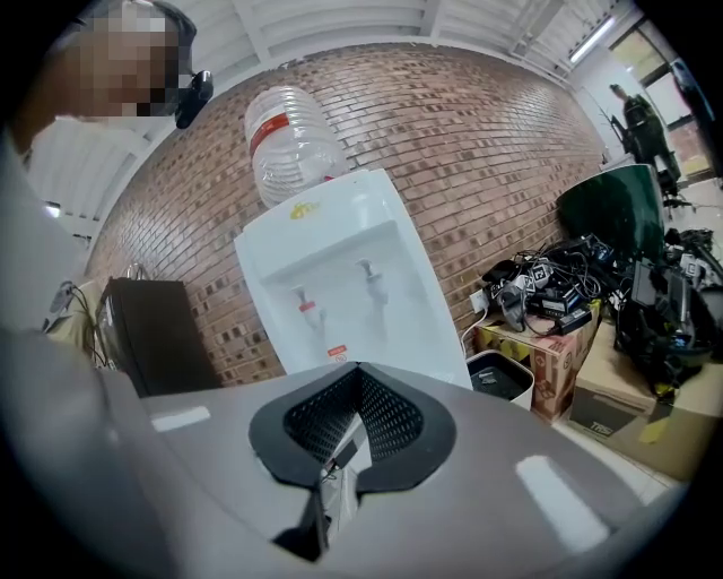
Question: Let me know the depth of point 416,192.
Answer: Maybe 66.3 cm.

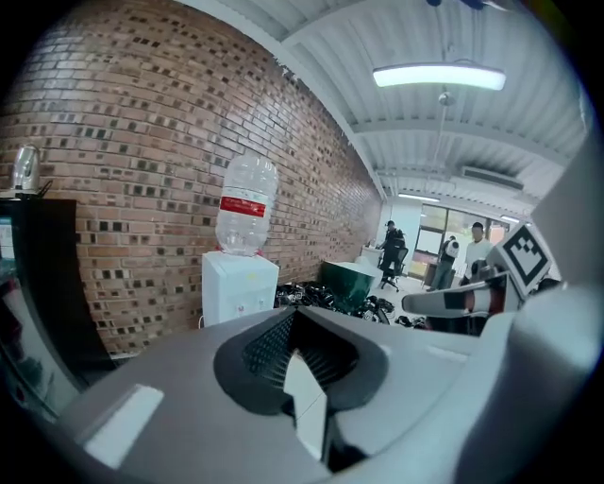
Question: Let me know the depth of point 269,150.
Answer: Maybe 93.1 cm.

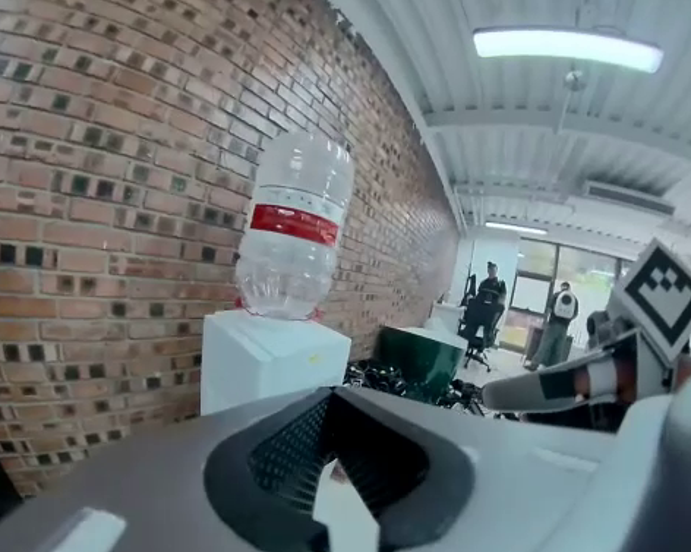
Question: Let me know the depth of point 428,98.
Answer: Maybe 183.9 cm.

